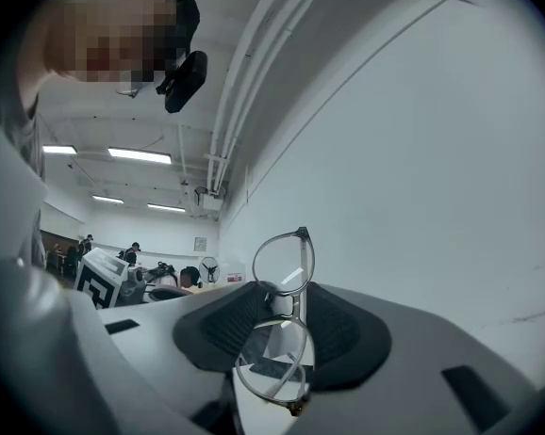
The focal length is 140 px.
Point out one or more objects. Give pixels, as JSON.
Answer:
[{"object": "thin-framed glasses", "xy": [283, 262]}]

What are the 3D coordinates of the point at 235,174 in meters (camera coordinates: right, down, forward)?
(-0.847, -0.964, 3.112)

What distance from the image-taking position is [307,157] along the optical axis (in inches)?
30.47

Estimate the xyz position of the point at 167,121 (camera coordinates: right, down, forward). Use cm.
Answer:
(-190.7, -168.4, 195.8)

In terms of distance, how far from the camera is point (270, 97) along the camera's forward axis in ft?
5.444

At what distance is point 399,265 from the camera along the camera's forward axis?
308 mm

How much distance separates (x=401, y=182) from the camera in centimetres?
32.1

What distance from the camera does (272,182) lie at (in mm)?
1219

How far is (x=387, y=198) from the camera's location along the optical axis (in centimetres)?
36.3

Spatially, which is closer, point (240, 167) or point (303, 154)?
point (303, 154)

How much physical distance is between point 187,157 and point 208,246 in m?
3.732

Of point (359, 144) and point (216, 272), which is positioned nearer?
point (359, 144)

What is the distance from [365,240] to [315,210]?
0.301 metres

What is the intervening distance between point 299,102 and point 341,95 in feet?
1.648

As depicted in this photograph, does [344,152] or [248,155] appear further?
[248,155]

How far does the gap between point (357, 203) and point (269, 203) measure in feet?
2.760

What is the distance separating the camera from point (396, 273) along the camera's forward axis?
0.312m

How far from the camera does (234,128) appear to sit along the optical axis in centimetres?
141.1
